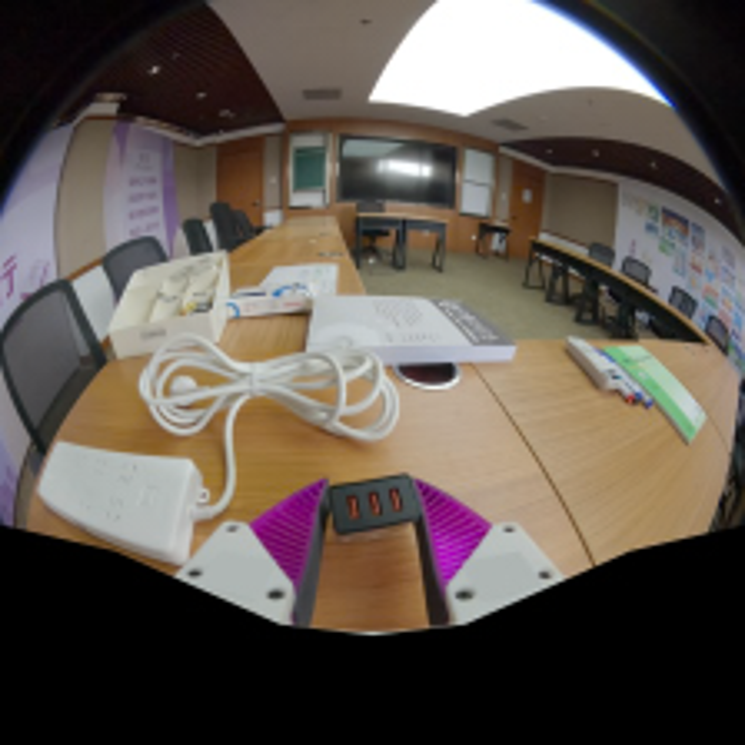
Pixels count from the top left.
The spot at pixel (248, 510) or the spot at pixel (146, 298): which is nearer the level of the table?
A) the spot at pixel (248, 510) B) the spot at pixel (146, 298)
A)
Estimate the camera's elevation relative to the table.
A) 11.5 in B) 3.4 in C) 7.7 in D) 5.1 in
C)
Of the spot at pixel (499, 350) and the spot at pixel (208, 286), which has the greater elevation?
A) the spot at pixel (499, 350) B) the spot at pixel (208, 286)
B)
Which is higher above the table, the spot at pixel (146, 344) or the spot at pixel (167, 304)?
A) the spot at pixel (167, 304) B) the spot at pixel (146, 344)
A)
